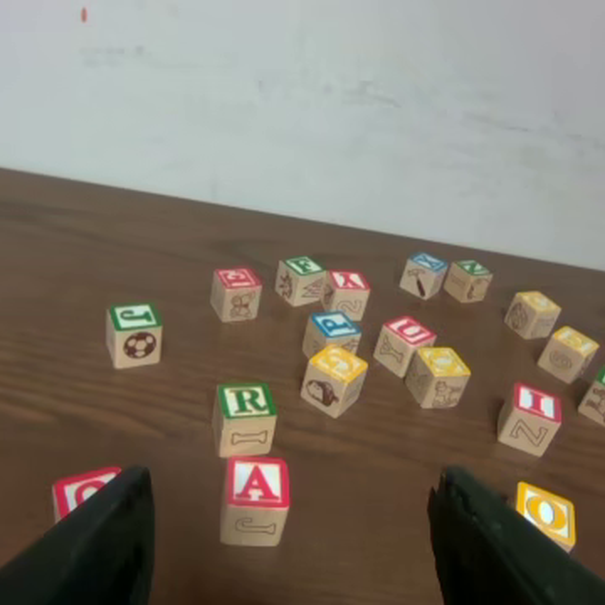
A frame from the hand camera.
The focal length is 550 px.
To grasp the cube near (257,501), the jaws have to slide left.
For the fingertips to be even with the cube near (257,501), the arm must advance 12 cm.
